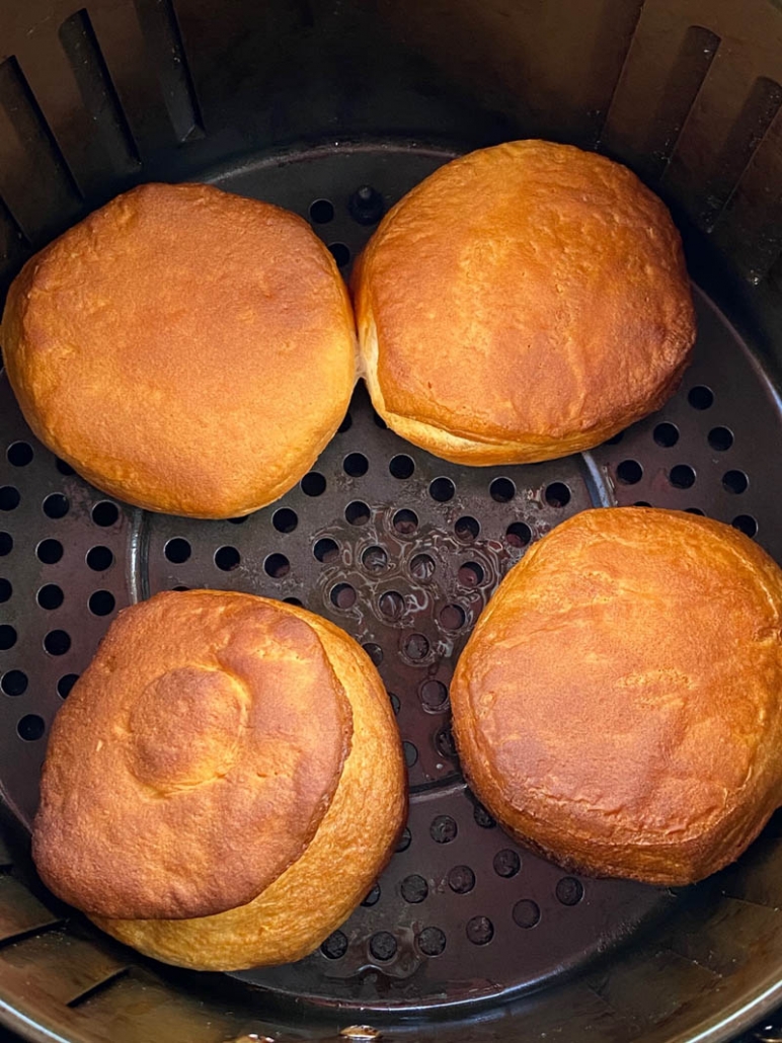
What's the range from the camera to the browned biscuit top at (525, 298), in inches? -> I'd say 14.3 inches.
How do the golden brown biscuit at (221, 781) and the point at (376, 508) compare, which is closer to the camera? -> The golden brown biscuit at (221, 781) is closest.
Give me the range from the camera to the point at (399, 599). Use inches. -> Approximately 15.2 inches.
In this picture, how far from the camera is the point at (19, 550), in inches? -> 15.3 inches from the camera.
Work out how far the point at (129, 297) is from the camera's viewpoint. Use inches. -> About 14.4 inches from the camera.
